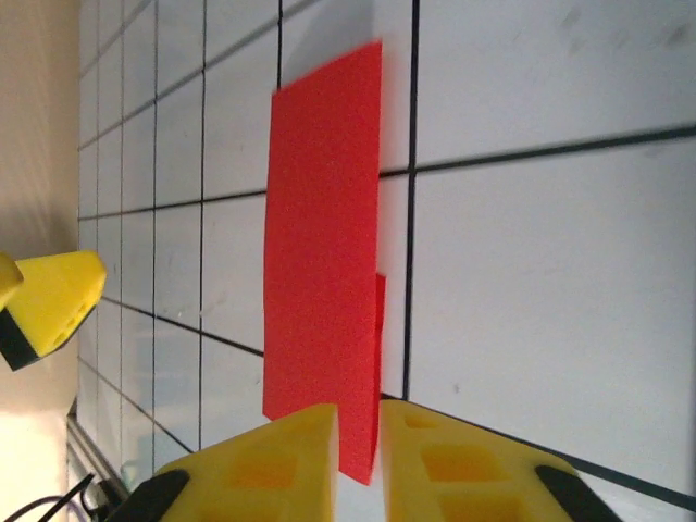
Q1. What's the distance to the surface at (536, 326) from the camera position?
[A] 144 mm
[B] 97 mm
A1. [A]

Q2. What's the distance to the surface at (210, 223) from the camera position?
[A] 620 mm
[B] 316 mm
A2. [B]

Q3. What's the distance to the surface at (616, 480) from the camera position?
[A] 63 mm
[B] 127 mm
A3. [B]

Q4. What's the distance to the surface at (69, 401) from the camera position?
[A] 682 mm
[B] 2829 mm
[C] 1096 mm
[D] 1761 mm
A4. [A]

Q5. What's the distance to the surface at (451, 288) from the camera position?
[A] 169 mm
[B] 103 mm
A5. [A]

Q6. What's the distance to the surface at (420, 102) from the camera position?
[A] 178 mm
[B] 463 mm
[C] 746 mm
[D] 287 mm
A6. [A]

